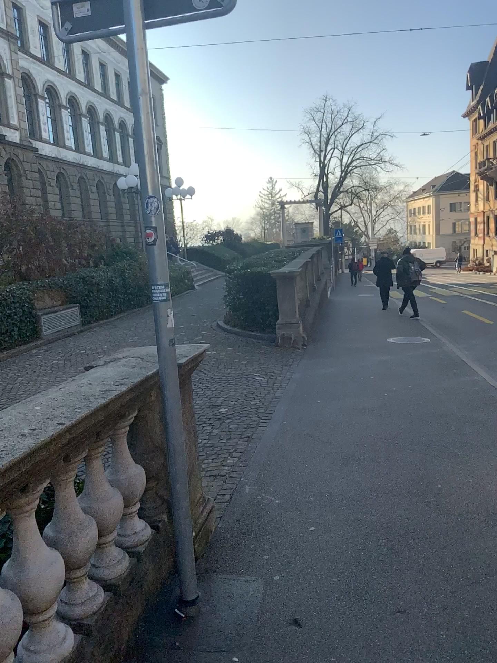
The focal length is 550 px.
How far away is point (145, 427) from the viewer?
2.85m

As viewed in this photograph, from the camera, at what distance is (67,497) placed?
1.91 m

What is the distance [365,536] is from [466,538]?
0.53m

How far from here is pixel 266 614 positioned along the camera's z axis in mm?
2365

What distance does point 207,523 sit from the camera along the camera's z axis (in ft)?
10.2

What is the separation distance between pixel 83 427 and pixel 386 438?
10.5 feet

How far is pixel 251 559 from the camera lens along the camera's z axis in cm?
279

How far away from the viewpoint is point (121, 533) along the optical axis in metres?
2.52

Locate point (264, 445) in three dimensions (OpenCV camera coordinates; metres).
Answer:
(0.14, 0.99, 4.50)

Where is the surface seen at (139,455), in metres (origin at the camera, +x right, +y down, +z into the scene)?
(-0.56, 0.68, 2.86)

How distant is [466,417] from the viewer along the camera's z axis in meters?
4.97

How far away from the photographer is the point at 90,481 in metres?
2.20

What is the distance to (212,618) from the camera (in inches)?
92.0

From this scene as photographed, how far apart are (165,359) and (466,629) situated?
1676 mm

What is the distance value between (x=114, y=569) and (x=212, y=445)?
2458 millimetres

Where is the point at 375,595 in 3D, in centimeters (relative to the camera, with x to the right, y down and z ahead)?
(57, 122, 247)

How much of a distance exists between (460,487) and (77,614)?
100 inches
